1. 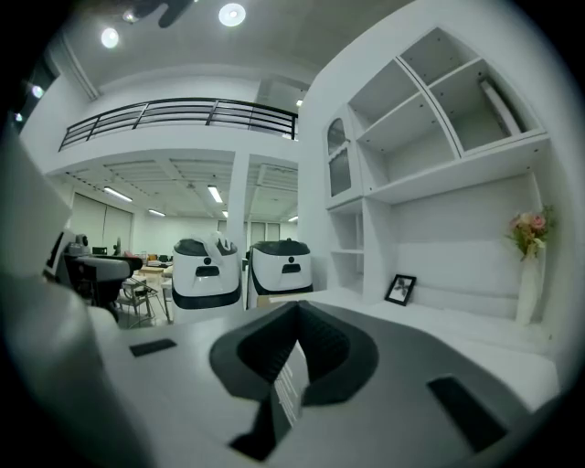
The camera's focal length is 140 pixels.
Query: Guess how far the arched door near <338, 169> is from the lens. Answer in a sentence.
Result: I'd say 0.74 meters.
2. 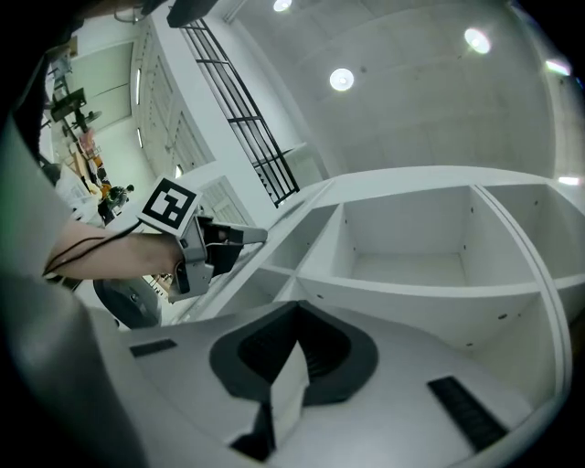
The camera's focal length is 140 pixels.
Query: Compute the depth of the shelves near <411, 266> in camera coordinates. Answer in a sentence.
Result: The shelves near <411, 266> sit about 0.38 meters away.
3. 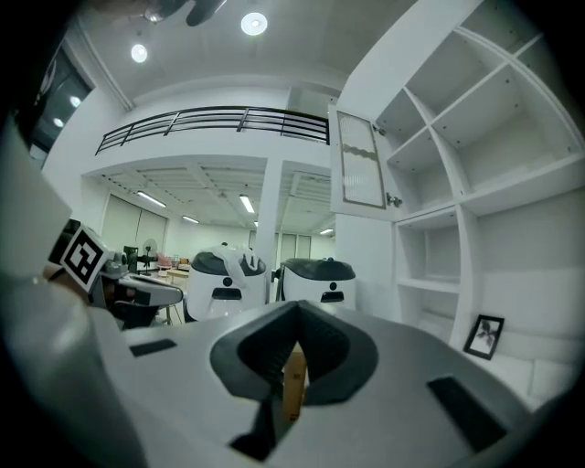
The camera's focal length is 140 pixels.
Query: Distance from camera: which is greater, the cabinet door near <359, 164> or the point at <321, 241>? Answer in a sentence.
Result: The point at <321, 241> is farther.
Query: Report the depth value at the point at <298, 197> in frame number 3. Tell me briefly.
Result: Around 3.17 meters.
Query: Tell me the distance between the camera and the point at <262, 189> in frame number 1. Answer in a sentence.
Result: It's roughly 3.41 meters from the lens.
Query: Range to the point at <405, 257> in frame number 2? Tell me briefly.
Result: About 0.42 meters.
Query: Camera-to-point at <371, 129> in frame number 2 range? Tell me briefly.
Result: Approximately 3.05 meters.
